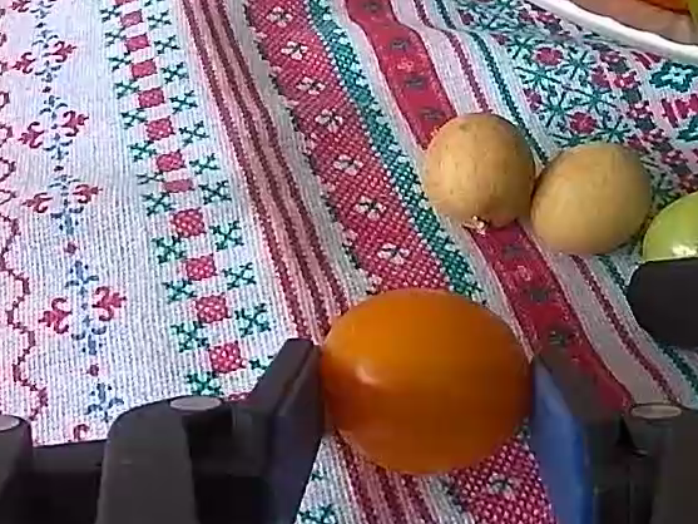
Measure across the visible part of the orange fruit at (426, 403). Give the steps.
Physical size ~ 3.1 cm
Edge pixels: (421, 289), (430, 474)
Apparent size = sqrt((430 - 421)**2 + (474 - 289)**2) = 185 px
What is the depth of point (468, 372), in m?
0.143
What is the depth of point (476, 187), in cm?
19.9
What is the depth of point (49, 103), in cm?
22.4
